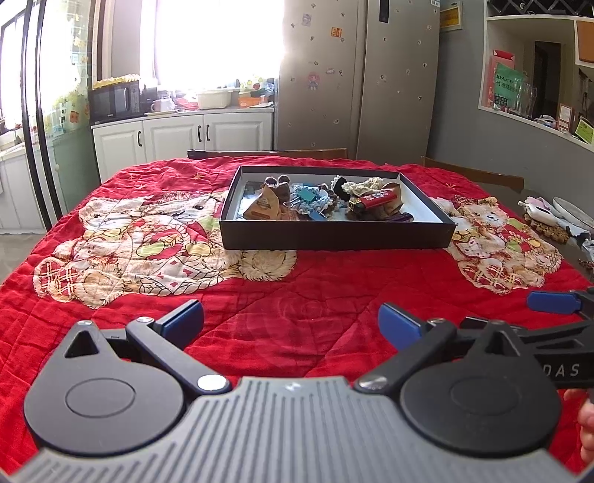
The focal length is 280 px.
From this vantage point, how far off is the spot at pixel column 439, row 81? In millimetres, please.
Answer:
1330 millimetres
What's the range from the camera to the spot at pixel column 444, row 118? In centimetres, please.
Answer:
135.3 centimetres
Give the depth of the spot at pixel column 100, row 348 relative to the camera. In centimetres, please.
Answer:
6.5 centimetres
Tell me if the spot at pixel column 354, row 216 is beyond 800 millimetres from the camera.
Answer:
nope
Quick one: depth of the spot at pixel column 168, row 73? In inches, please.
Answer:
71.0 inches
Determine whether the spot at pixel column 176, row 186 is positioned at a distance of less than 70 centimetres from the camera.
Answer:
yep
